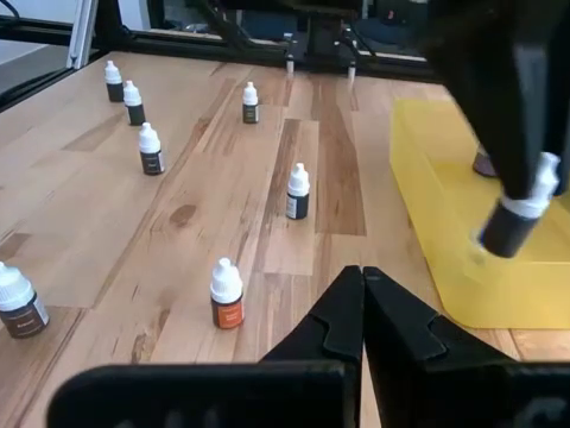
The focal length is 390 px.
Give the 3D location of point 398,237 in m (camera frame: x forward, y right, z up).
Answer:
(0.319, 0.097, -0.020)

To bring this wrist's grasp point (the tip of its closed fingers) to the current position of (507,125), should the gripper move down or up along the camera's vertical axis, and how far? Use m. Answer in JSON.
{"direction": "up", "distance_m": 0.053}

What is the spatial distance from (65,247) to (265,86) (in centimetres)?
41.5

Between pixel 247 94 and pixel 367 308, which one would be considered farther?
pixel 247 94

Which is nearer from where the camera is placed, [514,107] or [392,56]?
[514,107]

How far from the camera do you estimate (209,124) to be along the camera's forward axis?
1.601 feet

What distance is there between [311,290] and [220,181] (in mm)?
163

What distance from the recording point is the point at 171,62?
0.70 meters

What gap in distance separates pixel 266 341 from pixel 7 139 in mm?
373

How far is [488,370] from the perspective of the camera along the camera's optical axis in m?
0.04

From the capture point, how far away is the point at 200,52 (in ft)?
2.32

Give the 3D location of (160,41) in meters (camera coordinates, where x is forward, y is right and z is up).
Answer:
(0.718, -0.223, 0.314)

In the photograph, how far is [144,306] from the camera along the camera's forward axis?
0.26 meters

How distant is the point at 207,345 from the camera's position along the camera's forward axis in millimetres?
232

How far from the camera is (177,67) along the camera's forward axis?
672 mm

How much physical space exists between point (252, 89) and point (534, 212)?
1.285 ft

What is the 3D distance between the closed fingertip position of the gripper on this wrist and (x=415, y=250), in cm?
21.8

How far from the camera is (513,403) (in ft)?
0.11

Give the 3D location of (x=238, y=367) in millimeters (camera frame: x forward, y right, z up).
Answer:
(35, -4, -14)

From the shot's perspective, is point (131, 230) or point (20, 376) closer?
point (20, 376)

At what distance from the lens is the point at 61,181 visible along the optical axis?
0.37 metres

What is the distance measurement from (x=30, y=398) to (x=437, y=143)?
1.349ft

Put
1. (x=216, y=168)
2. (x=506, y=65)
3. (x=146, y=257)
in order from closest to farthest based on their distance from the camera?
1. (x=506, y=65)
2. (x=146, y=257)
3. (x=216, y=168)

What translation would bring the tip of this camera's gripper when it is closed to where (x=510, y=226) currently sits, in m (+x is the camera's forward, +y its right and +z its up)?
(0.048, 0.076, 0.014)

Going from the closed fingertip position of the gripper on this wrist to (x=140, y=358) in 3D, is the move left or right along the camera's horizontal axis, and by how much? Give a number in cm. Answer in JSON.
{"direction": "left", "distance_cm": 10.2}

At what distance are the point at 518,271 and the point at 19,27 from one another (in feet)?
2.77

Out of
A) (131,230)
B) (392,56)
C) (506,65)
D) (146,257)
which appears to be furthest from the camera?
(392,56)
